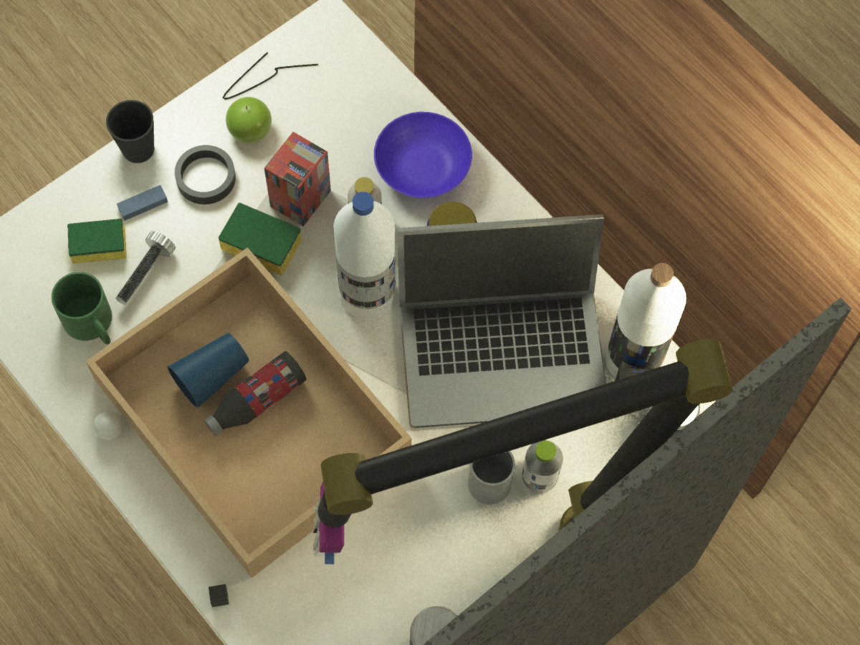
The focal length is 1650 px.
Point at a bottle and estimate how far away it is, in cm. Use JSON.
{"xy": [542, 466], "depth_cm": 237.8}
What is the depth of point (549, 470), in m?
2.382
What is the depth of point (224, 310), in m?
2.566
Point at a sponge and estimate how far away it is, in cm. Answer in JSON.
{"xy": [261, 237], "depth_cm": 257.7}
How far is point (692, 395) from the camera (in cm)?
187.7
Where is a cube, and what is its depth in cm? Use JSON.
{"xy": [218, 595], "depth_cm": 236.4}
